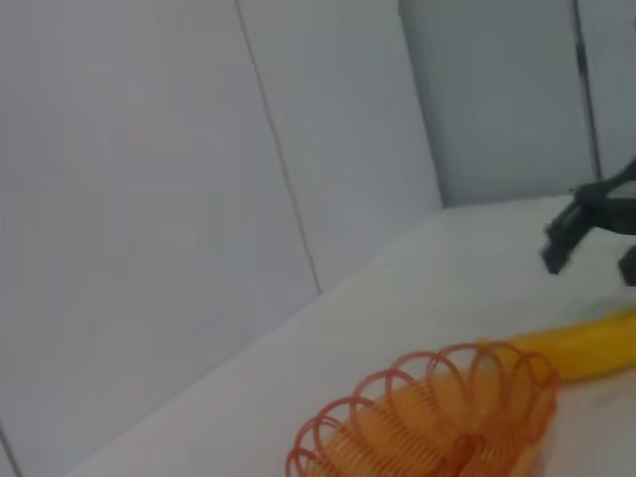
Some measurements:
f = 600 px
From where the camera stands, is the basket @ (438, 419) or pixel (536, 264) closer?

basket @ (438, 419)

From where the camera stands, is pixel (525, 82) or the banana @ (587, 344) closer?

banana @ (587, 344)

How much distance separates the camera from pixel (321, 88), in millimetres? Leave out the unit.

798

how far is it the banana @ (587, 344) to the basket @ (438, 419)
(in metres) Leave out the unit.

0.125

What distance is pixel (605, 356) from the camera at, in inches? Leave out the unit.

16.8

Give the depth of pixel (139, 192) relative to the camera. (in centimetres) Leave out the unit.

57.8

